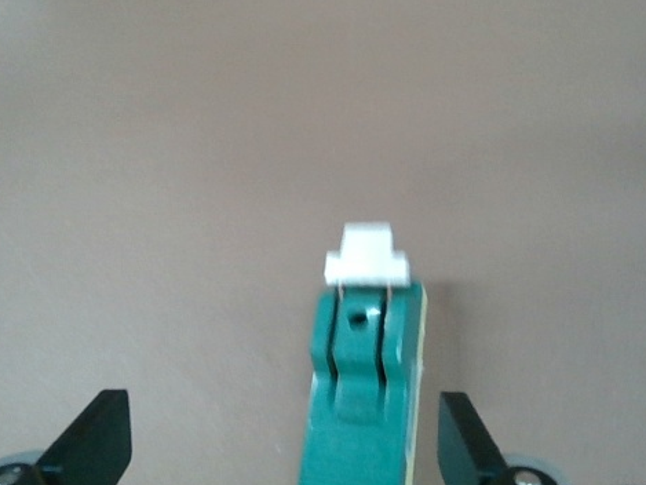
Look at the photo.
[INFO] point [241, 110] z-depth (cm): 38
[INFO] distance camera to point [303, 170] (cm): 34
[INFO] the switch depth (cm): 23
